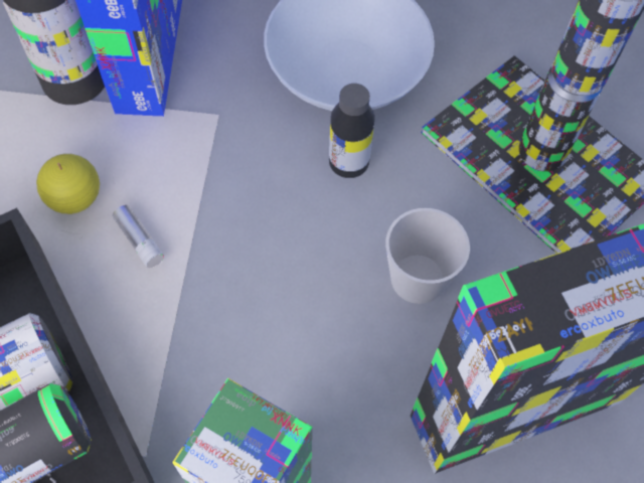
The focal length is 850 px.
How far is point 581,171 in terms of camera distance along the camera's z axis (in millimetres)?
918

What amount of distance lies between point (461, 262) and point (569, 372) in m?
0.229

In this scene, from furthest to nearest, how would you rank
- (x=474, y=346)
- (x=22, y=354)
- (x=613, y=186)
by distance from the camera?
(x=613, y=186), (x=22, y=354), (x=474, y=346)

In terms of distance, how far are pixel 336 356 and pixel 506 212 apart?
245 mm

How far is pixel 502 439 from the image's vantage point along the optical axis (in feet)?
2.441

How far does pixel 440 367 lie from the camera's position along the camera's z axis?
64.4 cm

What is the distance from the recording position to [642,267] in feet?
1.762

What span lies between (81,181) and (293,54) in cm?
29.1

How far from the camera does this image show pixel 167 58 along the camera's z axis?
95.4cm

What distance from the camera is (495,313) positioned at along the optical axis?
0.521 meters

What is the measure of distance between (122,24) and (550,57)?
49.9 centimetres

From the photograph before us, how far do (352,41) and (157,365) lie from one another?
0.445 meters

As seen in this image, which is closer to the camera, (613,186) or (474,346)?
(474,346)

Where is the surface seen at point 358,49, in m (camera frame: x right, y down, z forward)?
(0.043, -0.226, 0.996)

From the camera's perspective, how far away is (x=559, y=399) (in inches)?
26.50

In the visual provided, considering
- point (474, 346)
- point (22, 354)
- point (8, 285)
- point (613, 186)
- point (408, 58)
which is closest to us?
point (474, 346)

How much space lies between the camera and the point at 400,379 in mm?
820

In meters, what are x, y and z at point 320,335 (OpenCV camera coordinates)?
(-0.002, 0.093, 0.839)

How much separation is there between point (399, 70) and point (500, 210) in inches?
8.03

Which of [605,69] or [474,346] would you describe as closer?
[474,346]

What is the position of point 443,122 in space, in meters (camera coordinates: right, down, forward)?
(0.135, -0.133, 0.944)

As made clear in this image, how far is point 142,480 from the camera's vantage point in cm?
69.7

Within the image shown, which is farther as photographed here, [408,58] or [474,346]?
[408,58]
